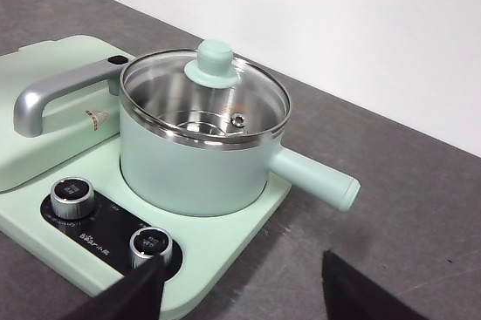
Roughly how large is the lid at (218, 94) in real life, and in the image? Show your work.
Real size ≈ 15.5 cm
Opposite edges: (125, 94), (287, 94)
Apparent size = 287 - 125 = 162 px
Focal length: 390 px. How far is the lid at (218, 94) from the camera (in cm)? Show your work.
Distance = focal length × real size / apparent size = 390 × 15.5 / 162 = 37.3 cm
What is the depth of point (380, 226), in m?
0.499
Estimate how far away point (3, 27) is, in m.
0.710
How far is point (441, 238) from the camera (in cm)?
50.4
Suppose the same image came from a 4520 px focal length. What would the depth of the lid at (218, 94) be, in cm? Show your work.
Distance = focal length × real size / apparent size = 4520 × 15.5 / 162 = 432.5 cm
